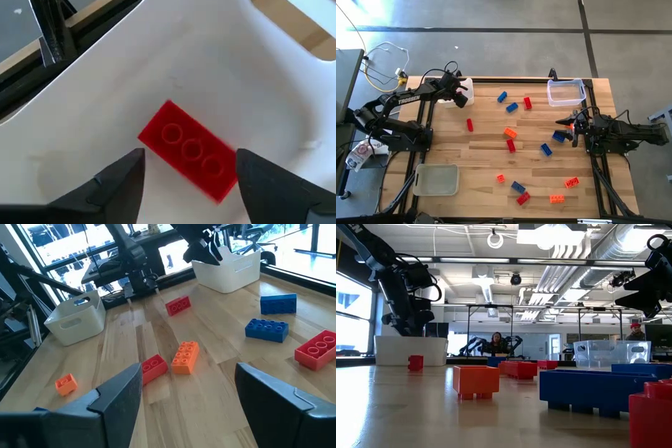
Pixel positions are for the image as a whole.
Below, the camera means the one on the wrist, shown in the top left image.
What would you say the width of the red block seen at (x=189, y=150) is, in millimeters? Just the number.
30
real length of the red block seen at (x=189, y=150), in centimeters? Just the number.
6.4
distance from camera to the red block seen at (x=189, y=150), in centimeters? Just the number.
14.1
